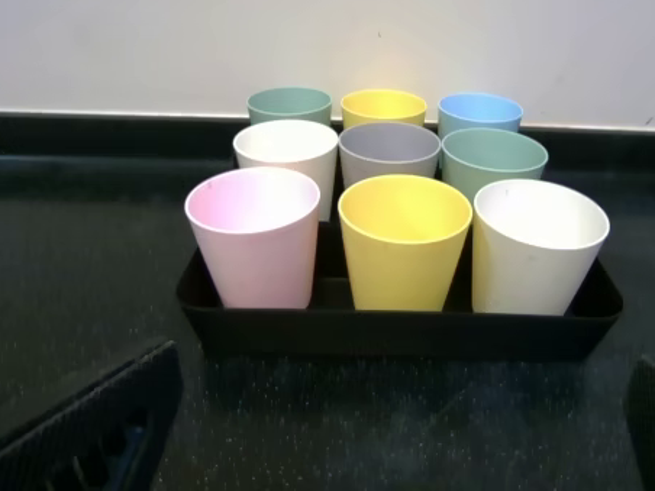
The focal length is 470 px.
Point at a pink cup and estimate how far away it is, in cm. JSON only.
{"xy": [252, 206], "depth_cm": 29.0}
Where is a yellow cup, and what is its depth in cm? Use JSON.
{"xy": [407, 213], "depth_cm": 30.4}
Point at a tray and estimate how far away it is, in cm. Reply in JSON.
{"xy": [329, 330], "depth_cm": 26.8}
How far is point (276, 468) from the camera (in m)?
0.224
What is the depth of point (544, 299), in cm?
25.9
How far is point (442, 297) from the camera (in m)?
0.276
